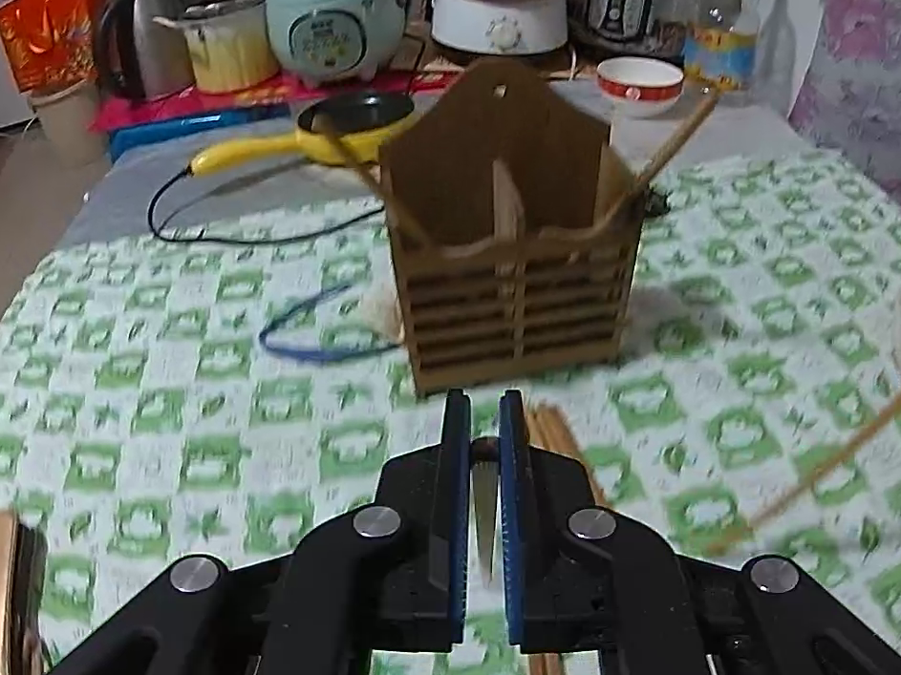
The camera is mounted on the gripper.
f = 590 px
If someone assumed the red-and-white bowl at [637, 86] was exactly as large as the rice cooker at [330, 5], would they overestimate or underestimate the size of the red-and-white bowl at [637, 86]?

Overestimate

In an upside-down mirrored copy of this picture, flipped only top to bottom, which half holds the red-and-white bowl at [637, 86]: right or left?

Right

If a list named the rice cooker as the compact one and the red-and-white bowl at [637, 86] as the bulky one, would the list contain an error?

Yes

